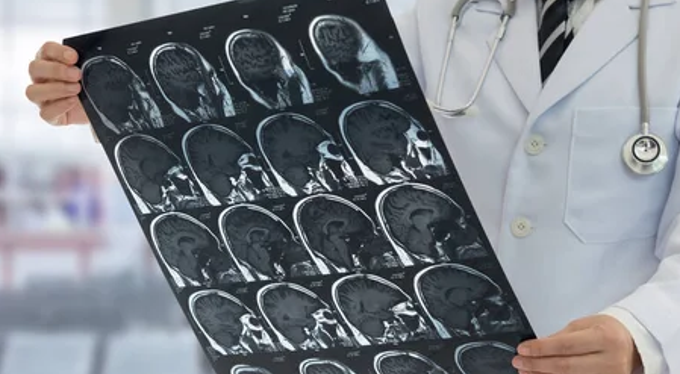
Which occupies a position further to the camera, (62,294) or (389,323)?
(62,294)

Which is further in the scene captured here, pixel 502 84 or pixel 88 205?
pixel 88 205

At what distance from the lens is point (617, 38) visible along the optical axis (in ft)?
3.57

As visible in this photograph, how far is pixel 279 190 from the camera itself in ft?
3.24

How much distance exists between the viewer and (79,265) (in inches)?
337

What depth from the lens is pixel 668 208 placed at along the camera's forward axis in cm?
103

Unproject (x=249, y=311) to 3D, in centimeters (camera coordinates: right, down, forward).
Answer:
(-9, 12, 106)

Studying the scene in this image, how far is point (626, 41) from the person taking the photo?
1085 millimetres

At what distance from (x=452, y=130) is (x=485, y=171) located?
56 millimetres

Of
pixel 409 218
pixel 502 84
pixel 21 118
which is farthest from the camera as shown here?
pixel 21 118

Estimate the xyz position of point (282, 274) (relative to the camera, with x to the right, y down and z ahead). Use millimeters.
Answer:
(-53, 81, 1023)

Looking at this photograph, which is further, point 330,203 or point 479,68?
point 479,68

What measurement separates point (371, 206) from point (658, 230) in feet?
0.96

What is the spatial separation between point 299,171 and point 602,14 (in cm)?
36

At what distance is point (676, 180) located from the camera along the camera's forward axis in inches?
40.3

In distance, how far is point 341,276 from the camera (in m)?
0.99

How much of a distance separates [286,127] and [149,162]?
0.56ft

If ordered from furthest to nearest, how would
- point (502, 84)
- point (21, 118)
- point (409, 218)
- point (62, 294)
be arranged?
point (21, 118)
point (62, 294)
point (502, 84)
point (409, 218)

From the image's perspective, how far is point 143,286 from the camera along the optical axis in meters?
7.97

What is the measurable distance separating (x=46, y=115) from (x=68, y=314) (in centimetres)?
658

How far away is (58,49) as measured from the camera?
108 cm

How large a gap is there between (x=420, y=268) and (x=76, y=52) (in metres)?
0.40

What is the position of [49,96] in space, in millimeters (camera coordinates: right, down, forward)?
(-290, -91, 1103)
